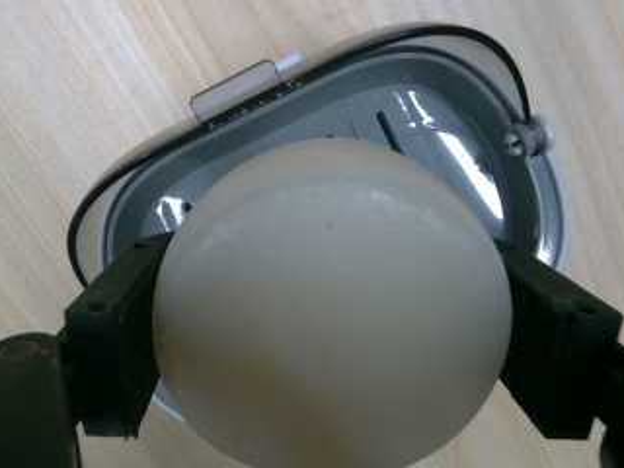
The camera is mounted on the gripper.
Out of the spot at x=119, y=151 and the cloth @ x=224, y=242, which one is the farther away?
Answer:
The camera can't see the cloth from here.
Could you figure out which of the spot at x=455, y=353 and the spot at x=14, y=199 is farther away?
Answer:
The spot at x=14, y=199.
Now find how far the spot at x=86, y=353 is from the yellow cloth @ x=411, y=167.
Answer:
The camera can't see the yellow cloth from here.
